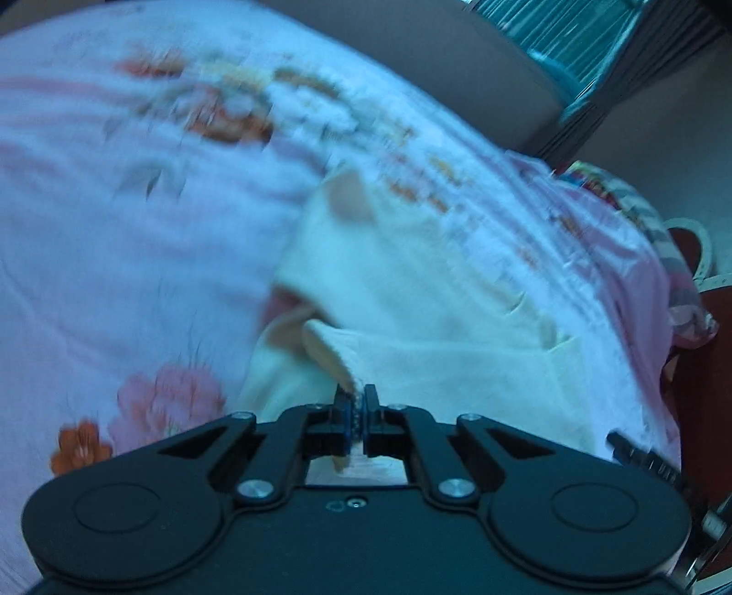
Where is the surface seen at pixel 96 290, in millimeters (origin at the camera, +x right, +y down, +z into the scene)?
(-142, -11, 145)

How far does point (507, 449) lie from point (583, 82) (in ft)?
7.809

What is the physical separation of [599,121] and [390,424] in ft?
6.787

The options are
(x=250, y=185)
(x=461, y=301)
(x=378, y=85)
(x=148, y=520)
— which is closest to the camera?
(x=148, y=520)

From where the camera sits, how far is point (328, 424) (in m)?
0.103

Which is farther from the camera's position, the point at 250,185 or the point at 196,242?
the point at 250,185

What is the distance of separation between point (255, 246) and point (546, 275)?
488mm

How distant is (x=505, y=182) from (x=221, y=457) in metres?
0.841

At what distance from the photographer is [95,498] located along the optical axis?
0.147 feet

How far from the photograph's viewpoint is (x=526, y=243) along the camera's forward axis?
0.549m

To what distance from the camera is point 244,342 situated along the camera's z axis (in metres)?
0.181

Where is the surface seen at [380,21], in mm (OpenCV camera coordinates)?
(113, -1420, 1226)

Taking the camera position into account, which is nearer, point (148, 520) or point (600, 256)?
point (148, 520)

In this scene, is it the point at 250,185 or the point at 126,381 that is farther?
the point at 250,185

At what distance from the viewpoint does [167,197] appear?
0.204 metres

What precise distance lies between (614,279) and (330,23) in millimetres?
1660

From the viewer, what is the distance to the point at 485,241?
44.1 centimetres

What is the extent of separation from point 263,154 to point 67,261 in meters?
0.201

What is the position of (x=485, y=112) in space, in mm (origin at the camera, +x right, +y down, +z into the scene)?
(679, -1051, 1504)

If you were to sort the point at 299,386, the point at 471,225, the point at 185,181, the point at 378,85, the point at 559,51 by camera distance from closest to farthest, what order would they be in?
1. the point at 299,386
2. the point at 185,181
3. the point at 471,225
4. the point at 378,85
5. the point at 559,51

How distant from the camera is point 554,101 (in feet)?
4.541

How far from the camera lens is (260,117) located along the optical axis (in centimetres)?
31.6

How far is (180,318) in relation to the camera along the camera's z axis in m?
0.168
